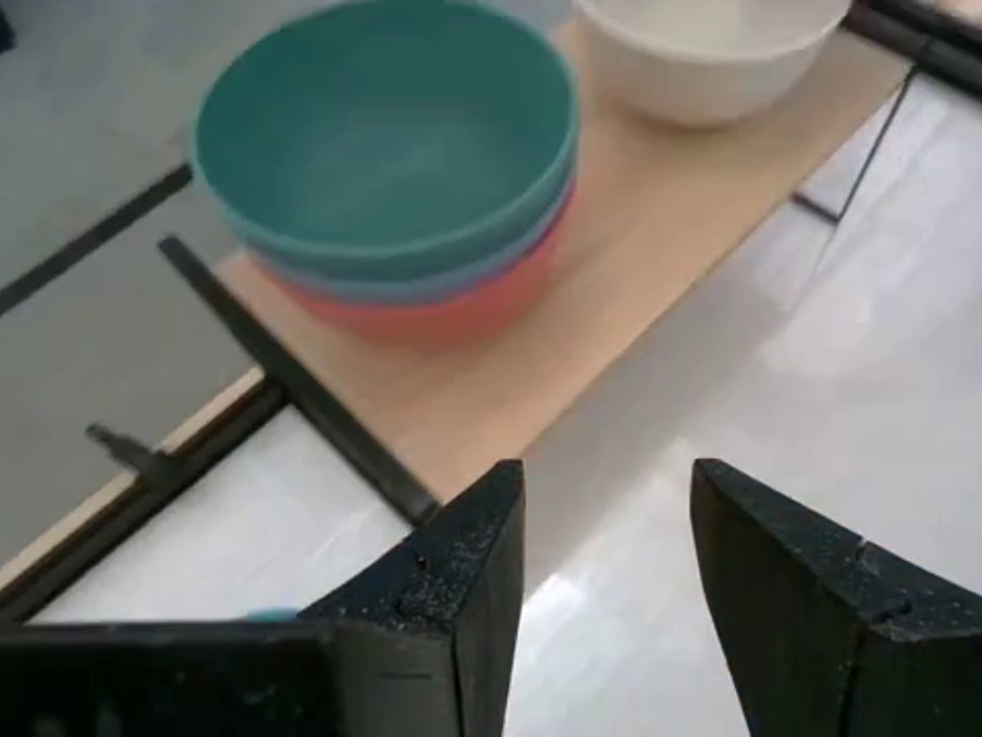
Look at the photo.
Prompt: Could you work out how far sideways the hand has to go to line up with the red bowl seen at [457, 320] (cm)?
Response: Left by 5 centimeters.

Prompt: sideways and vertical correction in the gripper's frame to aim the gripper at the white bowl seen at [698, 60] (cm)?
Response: Right by 6 centimeters / up by 9 centimeters.

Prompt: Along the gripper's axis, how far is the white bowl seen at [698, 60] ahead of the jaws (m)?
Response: 0.25 meters.

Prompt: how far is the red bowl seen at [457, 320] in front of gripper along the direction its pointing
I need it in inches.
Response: 6 inches.

